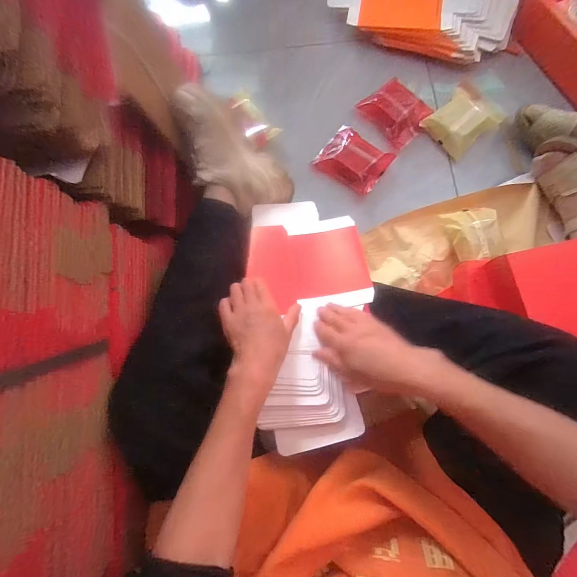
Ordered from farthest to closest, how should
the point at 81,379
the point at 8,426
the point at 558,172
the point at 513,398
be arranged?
the point at 558,172 > the point at 81,379 > the point at 513,398 > the point at 8,426

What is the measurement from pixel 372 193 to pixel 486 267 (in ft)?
0.84

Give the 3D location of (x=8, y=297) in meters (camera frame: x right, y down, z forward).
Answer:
(-0.228, 0.007, 0.252)

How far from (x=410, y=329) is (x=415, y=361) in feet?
0.34

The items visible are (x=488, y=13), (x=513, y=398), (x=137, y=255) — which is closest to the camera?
(x=513, y=398)

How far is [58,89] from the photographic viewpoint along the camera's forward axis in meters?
0.29

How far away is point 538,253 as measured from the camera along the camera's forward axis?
14.80 inches

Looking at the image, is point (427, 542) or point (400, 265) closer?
point (427, 542)

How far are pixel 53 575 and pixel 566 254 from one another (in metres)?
0.61

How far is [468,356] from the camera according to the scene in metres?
0.35

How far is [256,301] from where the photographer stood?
15.62 inches

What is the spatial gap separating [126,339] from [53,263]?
123mm

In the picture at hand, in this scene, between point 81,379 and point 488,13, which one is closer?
point 81,379

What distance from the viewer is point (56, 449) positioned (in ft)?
0.91

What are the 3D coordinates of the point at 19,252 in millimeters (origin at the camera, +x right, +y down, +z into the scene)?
(-235, -32, 270)

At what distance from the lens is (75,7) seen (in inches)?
12.92

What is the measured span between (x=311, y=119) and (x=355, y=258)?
1.198 ft

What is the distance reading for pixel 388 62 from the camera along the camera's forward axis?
0.66 metres

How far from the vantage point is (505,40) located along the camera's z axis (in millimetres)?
635

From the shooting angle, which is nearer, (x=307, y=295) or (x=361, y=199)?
(x=307, y=295)

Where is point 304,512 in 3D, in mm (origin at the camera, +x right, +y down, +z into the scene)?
(18, 256, 353)

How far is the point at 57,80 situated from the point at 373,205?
0.49 meters

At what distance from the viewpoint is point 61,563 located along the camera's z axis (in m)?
0.27
